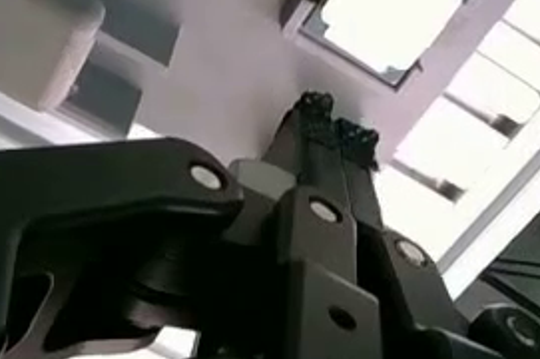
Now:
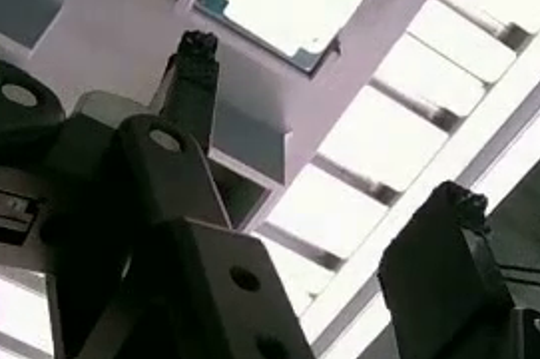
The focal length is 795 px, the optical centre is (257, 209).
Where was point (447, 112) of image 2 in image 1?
[507, 119]
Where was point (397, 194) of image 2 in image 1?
[461, 191]
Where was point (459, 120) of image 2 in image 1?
[517, 127]
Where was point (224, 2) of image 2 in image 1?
[325, 27]
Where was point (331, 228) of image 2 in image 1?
[401, 221]
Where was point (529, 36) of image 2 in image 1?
out of view
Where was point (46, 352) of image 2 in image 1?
hidden
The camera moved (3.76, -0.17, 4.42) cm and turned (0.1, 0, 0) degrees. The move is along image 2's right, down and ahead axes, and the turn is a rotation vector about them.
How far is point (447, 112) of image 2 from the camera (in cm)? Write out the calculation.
Match in image 1: (507, 119)
Lens distortion: small
Without the rotation = (507, 119) rotated by (-0.1, 0, 0) degrees = (507, 120)
Shift in x = 507 − 447 = 60 px
Pixels from centre = 507 − 257 = 250 px
Depth = (focal length × move right − pixels from centre × move ahead) ÷ shift = (795 × 3.76 − 250 × 4.42) ÷ 60 = (2989.2 − 1105) ÷ 60 = 1884.2 ÷ 60 = 31.4 cm
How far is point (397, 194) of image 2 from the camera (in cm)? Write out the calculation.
Match in image 1: (461, 191)
Lens distortion: small
Without the rotation = (461, 191) rotated by (-0.1, 0, 0) degrees = (461, 192)
Shift in x = 461 − 397 = 64 px
Pixels from centre = 461 − 257 = 204 px
Depth = (focal length × move right − pixels from centre × move ahead) ÷ shift = (795 × 3.76 − 204 × 4.42) ÷ 64 = (2989.2 − 901.68) ÷ 64 = 2087.52 ÷ 64 = 32.6 cm
